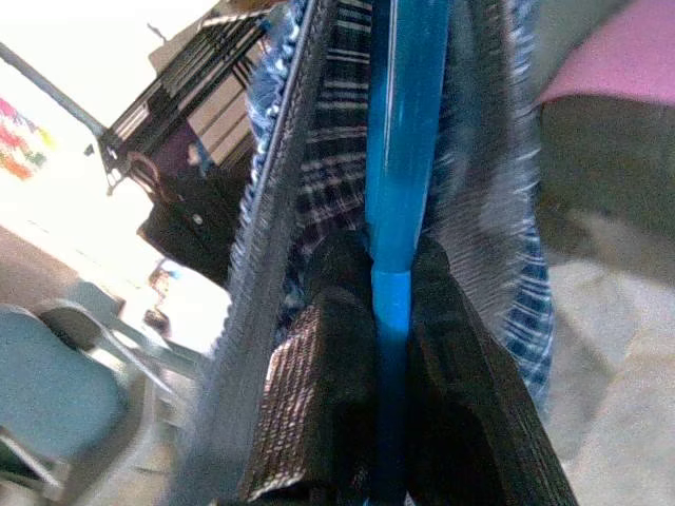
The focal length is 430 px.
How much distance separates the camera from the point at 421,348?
2.46 inches

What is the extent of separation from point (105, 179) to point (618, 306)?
3.496 ft

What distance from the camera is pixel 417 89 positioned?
65 millimetres

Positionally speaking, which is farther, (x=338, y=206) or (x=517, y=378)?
(x=338, y=206)

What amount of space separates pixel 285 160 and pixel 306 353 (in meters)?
0.045

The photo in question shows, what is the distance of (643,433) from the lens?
75.1 cm

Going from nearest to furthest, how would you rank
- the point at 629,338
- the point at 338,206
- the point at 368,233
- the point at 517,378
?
the point at 517,378
the point at 368,233
the point at 338,206
the point at 629,338

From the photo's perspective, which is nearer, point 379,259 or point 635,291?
point 379,259

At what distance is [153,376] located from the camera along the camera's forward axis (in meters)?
1.174

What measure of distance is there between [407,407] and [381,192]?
34mm

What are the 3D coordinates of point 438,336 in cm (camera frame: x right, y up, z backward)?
(1.5, -1.3, -6.3)

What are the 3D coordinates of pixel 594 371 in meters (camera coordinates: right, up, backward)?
(0.512, -0.245, -0.850)

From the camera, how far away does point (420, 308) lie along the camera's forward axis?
6.8 cm

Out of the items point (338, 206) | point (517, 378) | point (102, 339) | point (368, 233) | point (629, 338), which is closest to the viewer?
point (517, 378)

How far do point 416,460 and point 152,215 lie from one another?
36.95 inches

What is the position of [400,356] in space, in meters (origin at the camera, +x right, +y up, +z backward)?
(0.010, -0.017, -0.068)

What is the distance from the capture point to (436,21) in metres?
0.063

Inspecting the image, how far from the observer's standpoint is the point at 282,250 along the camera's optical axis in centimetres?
9.3

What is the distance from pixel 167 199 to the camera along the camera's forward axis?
881 millimetres

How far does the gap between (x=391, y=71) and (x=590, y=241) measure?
110.9 centimetres

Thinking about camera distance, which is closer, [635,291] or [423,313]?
[423,313]

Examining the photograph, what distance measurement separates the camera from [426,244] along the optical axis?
0.271 ft
